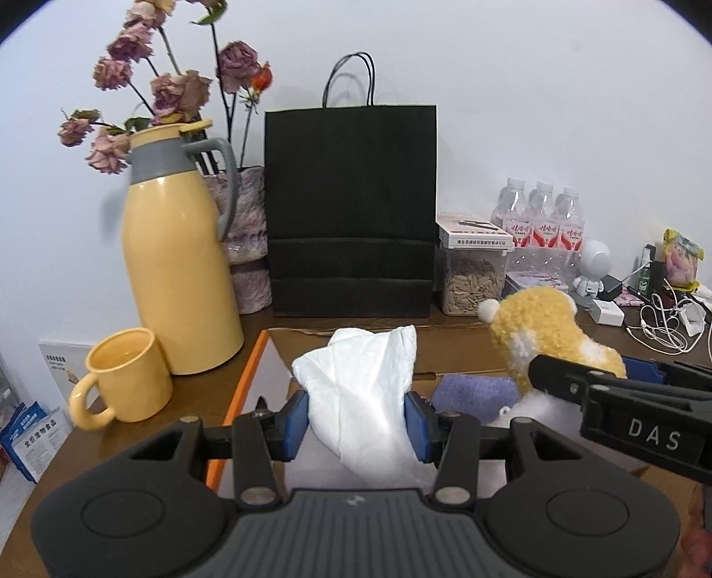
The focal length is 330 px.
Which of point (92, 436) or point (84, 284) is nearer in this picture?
point (92, 436)

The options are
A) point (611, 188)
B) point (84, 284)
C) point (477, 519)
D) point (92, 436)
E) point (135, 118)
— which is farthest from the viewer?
point (84, 284)

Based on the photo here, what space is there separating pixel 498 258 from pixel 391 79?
1.170 feet

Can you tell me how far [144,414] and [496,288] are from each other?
0.530 m

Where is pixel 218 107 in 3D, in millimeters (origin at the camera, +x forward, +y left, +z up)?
(472, 252, 389)

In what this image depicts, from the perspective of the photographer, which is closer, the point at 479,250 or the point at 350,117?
the point at 350,117

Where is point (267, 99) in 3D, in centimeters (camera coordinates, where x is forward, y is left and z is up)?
(47.4, 15.8, 39.1)

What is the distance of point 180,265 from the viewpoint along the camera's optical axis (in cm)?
34.0

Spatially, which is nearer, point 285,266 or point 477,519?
point 477,519

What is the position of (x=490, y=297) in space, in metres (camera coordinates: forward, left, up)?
(0.504, -0.217, 0.037)

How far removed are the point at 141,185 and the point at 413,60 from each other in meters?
0.474

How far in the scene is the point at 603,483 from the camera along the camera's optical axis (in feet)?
0.169

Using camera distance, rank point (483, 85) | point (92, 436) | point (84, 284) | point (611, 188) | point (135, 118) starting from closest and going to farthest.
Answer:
point (92, 436) → point (135, 118) → point (483, 85) → point (611, 188) → point (84, 284)

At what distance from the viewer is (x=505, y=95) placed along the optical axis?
0.450m

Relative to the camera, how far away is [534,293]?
0.176 meters

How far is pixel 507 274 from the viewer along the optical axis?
0.530 meters

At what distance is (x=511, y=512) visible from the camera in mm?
51

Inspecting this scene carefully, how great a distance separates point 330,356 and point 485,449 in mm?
92

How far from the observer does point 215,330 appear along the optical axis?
15.57 inches

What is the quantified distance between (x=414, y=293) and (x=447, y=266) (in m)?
0.066

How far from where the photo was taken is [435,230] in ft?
1.511

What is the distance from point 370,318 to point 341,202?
0.186 meters

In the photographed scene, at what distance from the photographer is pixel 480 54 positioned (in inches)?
16.34
